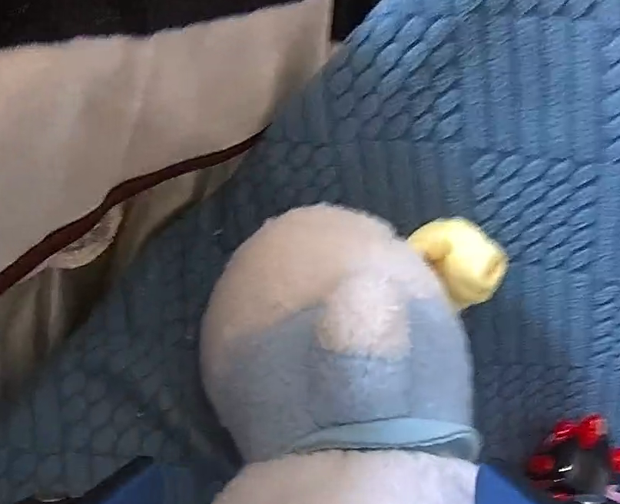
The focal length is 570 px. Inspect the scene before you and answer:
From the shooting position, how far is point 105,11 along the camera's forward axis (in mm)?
133

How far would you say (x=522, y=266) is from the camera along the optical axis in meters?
0.264

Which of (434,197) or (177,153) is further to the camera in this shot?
(434,197)

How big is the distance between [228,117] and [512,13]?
4.89 inches

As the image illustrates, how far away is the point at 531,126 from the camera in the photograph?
0.237 meters

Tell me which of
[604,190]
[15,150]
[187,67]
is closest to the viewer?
[15,150]

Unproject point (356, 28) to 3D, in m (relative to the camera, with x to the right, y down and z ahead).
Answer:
(0.020, -0.102, 0.247)

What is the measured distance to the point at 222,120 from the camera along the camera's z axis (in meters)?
0.219

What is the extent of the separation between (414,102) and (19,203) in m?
0.172

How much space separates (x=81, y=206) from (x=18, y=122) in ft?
0.172

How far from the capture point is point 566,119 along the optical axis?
0.752 ft

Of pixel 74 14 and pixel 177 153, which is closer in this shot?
pixel 74 14

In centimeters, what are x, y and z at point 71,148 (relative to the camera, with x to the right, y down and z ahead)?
(-6.4, -3.0, 14.6)

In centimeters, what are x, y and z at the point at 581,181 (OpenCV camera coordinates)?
(12.0, -3.5, 23.7)

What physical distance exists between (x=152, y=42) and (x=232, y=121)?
7.2 cm

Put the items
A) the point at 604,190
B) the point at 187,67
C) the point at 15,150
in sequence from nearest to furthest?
the point at 15,150 < the point at 187,67 < the point at 604,190

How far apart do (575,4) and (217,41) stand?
0.472 ft

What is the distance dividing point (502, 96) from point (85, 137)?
0.171 m

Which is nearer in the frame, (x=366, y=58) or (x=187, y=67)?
(x=187, y=67)

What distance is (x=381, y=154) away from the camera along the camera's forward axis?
262mm

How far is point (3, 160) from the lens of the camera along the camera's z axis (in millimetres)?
121

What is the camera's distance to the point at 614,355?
26.2 cm

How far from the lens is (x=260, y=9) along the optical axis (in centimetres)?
19.4
